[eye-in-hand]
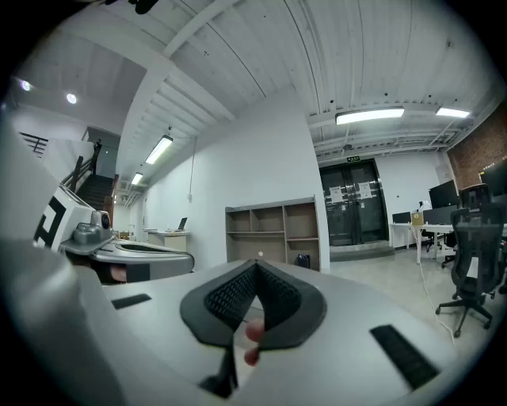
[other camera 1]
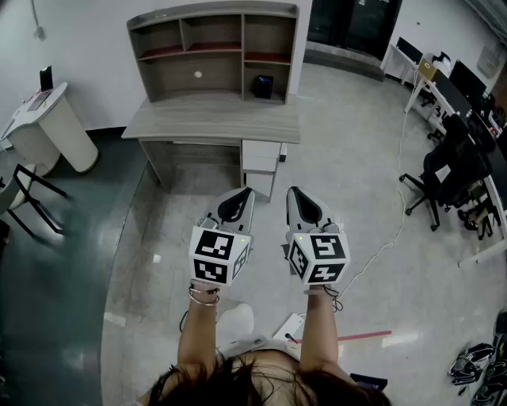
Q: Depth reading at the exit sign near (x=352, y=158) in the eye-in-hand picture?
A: Roughly 2.37 metres
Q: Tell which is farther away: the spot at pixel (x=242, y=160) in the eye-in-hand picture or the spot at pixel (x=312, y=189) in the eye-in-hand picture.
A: The spot at pixel (x=242, y=160) in the eye-in-hand picture
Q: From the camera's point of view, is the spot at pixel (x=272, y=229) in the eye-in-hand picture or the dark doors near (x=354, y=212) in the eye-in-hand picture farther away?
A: The dark doors near (x=354, y=212) in the eye-in-hand picture
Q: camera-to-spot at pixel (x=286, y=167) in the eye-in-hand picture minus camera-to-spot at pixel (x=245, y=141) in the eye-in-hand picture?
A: Roughly -0.32 metres
